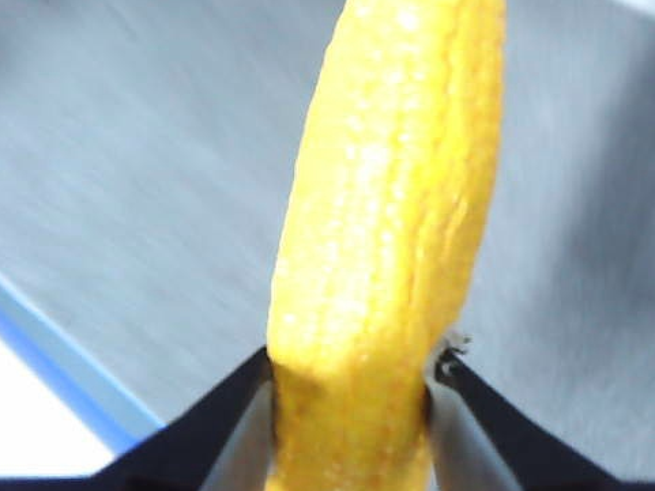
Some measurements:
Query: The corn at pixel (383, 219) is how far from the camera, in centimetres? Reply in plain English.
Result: The depth is 10.3 cm.
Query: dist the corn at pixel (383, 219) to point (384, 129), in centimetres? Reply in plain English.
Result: Straight line: 1.5 cm.
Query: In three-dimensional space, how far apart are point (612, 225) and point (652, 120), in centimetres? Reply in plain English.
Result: 4.8 cm
